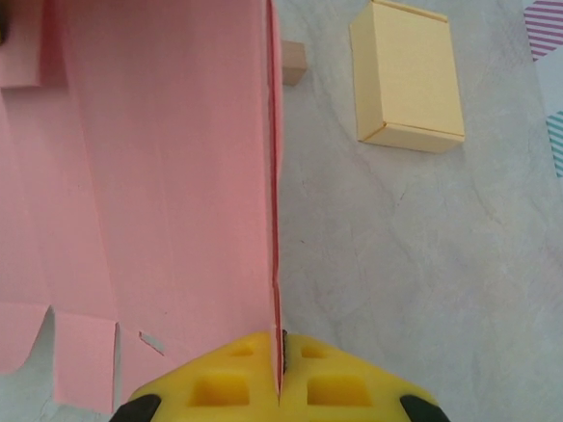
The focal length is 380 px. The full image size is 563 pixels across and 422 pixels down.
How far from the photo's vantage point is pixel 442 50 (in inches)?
16.62

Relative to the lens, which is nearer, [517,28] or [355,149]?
[355,149]

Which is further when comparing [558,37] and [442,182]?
[558,37]

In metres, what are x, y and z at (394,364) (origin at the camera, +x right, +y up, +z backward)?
(0.108, -0.146, -0.360)

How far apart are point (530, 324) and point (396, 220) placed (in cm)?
20.3

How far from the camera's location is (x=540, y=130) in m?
0.517

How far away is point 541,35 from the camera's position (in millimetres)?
539

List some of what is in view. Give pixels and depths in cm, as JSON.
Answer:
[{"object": "small brown block", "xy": [293, 62], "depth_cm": 36.4}]

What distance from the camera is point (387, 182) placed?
0.407 meters

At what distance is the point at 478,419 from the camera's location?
37.8cm

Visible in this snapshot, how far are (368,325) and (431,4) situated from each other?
16.60 inches

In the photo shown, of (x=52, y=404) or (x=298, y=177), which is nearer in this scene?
(x=52, y=404)

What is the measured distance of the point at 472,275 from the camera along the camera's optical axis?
41.8cm

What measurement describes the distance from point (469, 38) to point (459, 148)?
0.563 feet

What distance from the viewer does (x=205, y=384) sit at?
6.9 cm

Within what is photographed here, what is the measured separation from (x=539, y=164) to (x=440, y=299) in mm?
253

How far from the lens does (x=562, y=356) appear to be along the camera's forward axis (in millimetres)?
435

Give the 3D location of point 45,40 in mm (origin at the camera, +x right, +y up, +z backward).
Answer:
(-64, 46, -100)
